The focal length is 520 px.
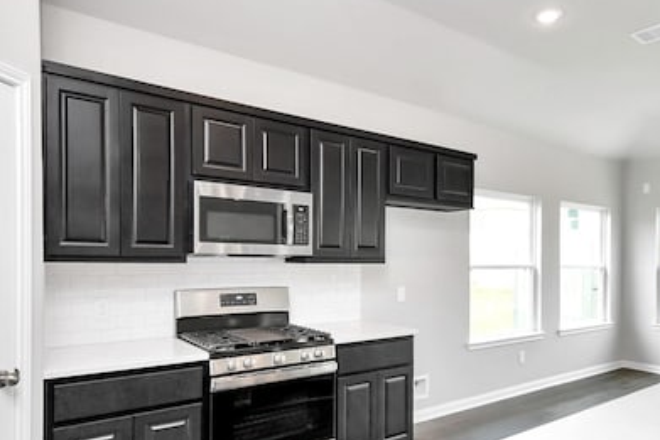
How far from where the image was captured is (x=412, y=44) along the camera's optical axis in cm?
382

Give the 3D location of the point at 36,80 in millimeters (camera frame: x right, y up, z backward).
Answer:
(-1202, 570, -2333)

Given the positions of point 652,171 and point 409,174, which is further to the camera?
point 652,171

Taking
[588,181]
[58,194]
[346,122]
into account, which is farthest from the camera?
[588,181]

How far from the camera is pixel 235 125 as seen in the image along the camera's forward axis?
3.12 meters

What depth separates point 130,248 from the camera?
275cm

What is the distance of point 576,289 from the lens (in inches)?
238

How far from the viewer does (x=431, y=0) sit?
3365 mm

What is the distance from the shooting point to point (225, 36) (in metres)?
3.43

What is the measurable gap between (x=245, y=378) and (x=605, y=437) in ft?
6.16

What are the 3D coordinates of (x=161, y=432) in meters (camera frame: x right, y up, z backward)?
(-0.81, -1.03, -2.54)

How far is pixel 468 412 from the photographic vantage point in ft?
15.1

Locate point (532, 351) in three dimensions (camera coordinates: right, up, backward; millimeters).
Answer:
(2167, -1407, -5322)

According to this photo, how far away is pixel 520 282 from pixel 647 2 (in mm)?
2986

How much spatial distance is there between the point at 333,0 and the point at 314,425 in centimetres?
257

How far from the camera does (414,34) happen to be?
3.73 metres

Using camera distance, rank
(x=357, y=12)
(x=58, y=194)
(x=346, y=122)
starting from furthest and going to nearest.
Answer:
(x=346, y=122), (x=357, y=12), (x=58, y=194)

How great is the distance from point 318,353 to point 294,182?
1.06 m

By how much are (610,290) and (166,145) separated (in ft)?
18.8

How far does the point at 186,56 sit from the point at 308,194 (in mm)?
1134

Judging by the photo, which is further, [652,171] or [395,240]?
[652,171]

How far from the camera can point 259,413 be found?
2850 millimetres

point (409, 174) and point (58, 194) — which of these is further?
point (409, 174)
